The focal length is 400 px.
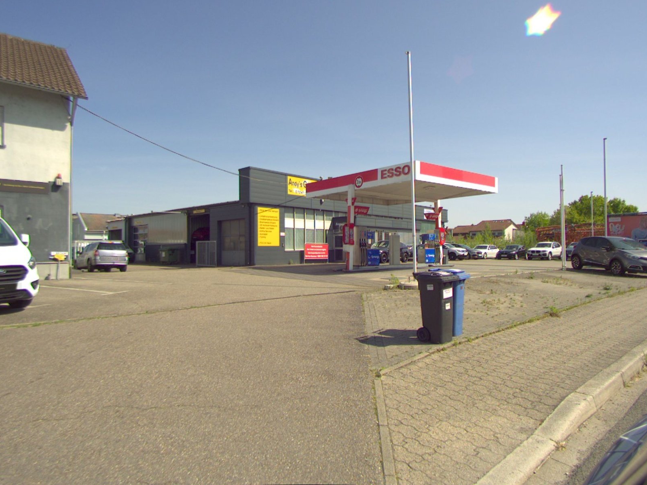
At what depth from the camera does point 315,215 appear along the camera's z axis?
1180 inches

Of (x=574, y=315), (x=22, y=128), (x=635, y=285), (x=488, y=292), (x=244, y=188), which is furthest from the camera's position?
(x=244, y=188)

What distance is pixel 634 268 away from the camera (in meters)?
16.3

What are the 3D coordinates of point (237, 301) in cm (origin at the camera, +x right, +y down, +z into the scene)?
(-200, 132, 931)

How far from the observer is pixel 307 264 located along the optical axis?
26038mm

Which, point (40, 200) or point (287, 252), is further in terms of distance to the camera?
point (287, 252)

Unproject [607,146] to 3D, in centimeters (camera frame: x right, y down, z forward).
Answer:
(1589, -520, 2297)

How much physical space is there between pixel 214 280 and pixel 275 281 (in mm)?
2279

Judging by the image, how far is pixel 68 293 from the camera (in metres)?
10.6

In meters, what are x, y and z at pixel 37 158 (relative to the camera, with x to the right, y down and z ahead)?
(-10.08, -2.84, 13.74)

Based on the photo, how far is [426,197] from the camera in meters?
24.3

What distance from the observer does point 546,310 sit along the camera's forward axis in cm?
780

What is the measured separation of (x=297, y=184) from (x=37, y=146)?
16640mm

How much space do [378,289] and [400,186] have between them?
423 inches

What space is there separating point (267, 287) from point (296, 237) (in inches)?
652

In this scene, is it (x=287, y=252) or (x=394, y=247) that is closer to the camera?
(x=394, y=247)

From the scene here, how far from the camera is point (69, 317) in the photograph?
7331mm

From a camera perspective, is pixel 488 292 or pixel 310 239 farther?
pixel 310 239

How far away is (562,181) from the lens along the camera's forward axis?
18560 millimetres

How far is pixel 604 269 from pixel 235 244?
2086cm

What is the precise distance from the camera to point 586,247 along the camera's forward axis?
1905 cm

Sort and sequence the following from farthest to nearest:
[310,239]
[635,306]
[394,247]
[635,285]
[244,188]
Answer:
[310,239] → [244,188] → [394,247] → [635,285] → [635,306]

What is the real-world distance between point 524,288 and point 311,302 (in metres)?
6.01
